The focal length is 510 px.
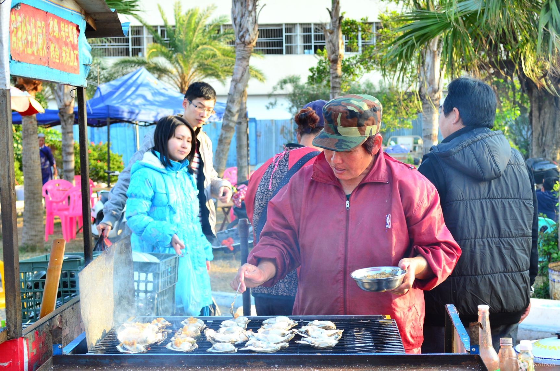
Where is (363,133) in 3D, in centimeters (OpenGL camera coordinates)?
(38, 23, -230)

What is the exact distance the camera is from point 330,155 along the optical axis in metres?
2.43

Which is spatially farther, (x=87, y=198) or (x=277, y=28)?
(x=277, y=28)

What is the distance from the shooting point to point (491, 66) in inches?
328

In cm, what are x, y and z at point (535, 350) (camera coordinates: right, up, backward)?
(138, -89, -275)

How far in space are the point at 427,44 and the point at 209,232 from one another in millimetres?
4455

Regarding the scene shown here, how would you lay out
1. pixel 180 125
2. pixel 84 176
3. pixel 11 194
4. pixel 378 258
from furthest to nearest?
pixel 180 125 → pixel 84 176 → pixel 378 258 → pixel 11 194

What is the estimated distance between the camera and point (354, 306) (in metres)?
2.47

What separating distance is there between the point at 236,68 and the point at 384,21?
4450 millimetres

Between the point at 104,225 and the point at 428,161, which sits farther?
the point at 104,225

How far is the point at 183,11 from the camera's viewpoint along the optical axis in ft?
104

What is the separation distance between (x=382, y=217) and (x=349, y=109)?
52 cm

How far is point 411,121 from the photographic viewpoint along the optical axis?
26.6 meters

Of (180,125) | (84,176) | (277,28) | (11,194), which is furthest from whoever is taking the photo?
(277,28)

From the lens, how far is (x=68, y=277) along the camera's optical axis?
2.94m

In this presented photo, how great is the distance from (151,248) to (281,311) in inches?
42.1

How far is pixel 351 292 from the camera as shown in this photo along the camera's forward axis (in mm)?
2438

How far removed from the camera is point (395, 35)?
9.51m

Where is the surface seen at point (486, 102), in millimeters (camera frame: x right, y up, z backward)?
(1152, 465, -2838)

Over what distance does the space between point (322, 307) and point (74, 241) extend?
8426 millimetres

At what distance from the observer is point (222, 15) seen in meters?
24.3

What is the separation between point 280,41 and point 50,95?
14250 millimetres

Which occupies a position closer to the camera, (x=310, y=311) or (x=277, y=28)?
(x=310, y=311)
